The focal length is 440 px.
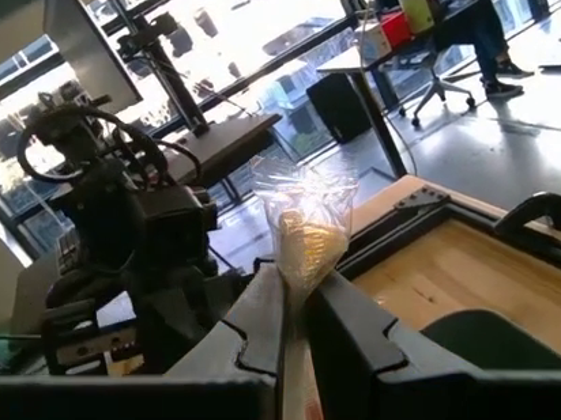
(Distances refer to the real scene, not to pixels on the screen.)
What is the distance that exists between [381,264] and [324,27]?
328.6 centimetres

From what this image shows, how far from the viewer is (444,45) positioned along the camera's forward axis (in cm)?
241.2

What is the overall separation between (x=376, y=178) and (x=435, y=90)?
3.437 feet

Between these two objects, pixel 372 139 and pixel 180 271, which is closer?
pixel 180 271

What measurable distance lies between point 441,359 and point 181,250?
26.8 cm

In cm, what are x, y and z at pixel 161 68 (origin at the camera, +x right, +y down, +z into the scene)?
(-38.2, -45.3, 138.8)

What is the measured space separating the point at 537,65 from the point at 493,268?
10.622 ft

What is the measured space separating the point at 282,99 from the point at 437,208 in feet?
10.054

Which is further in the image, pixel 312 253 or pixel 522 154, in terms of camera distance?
pixel 522 154

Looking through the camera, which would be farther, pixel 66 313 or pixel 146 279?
pixel 146 279

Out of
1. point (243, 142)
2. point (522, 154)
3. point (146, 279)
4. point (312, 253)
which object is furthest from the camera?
point (522, 154)

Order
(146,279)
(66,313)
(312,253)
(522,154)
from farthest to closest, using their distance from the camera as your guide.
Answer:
(522,154) > (146,279) > (66,313) > (312,253)

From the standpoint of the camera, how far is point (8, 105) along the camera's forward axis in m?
3.094

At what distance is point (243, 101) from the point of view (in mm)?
3506

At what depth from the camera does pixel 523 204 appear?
51.1 cm

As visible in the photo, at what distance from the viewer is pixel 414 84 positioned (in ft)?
11.652

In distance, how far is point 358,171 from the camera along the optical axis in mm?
3093

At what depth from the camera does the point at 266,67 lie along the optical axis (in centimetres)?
347.1

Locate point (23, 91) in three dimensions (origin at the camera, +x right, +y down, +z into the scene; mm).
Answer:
(-1870, -862, 3096)

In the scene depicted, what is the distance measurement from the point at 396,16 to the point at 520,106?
118.8 centimetres

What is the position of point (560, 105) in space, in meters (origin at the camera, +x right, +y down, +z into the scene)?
(1.591, -0.599, 2.581)

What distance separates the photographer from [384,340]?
0.224ft

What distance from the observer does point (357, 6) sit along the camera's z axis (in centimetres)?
346.2
